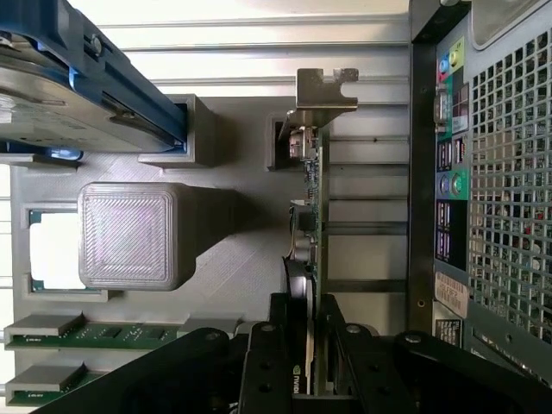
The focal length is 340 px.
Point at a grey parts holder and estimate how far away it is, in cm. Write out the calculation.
Position in the image: (144, 230)
Endpoints: (155, 183), (155, 290)
Span in the image = 290 − 183 = 107 px
True span ≈ 2.8 cm
Depth = focal length × true span ÷ span in the image = 340 × 2.8 ÷ 107 = 8.9 cm
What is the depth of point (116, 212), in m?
0.088
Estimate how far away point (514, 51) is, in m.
0.136
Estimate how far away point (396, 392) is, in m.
0.073
